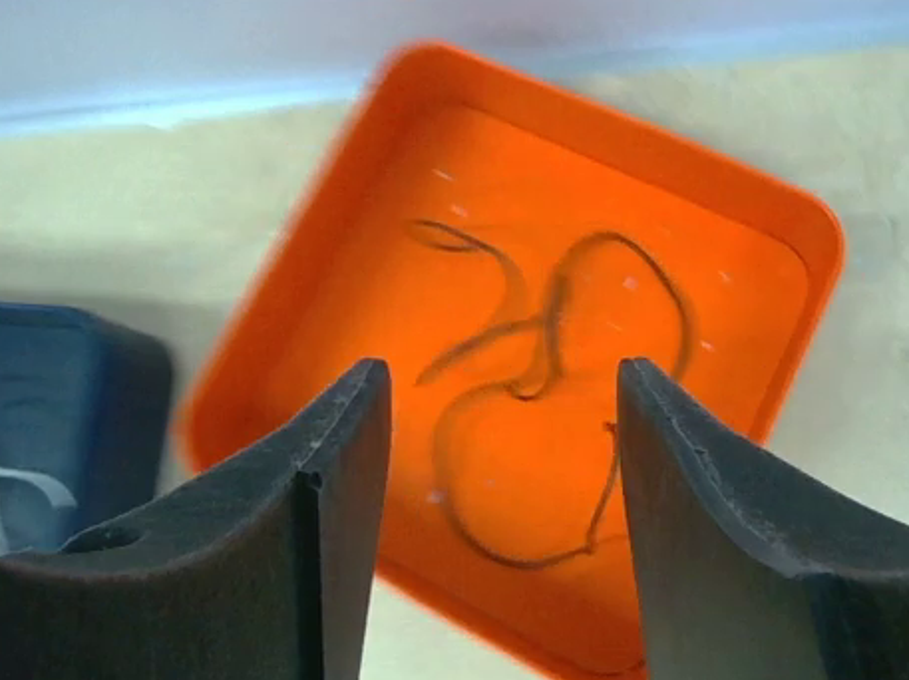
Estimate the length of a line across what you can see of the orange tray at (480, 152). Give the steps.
Physical size ≈ 19.4 cm
Edges: (397, 584), (630, 118)
Size in the image = √((630 − 397)² + (584 − 118)²) = 521 px
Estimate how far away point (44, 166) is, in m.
0.394
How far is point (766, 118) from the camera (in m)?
0.368
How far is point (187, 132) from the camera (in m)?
0.391
